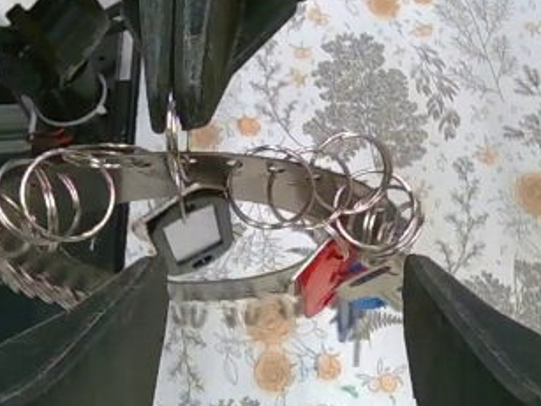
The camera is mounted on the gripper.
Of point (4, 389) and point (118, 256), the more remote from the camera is point (118, 256).
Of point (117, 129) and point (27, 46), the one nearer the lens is point (27, 46).
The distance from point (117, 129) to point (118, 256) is 5 inches.
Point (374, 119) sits 24 inches from the camera.
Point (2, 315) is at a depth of 21 inches.
